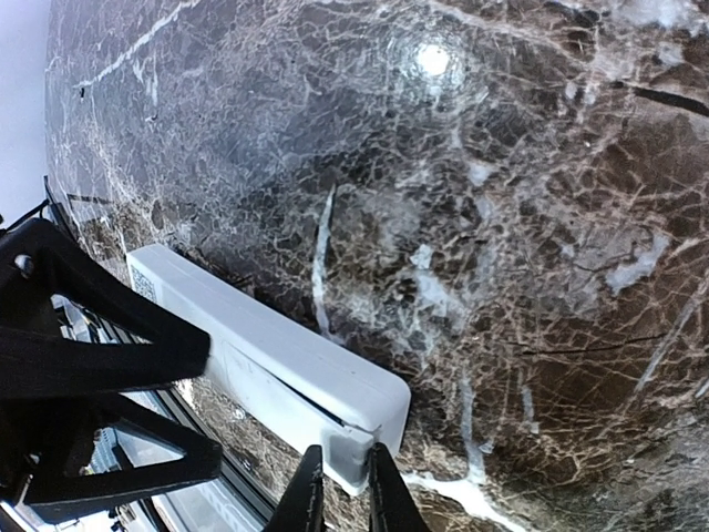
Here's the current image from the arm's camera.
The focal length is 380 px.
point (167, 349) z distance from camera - 88 mm
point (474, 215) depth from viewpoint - 78 mm
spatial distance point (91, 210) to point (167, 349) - 283 mm
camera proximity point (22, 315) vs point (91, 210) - point (22, 315)
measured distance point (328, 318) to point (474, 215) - 57 mm
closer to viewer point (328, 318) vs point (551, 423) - point (551, 423)
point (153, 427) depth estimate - 127 mm
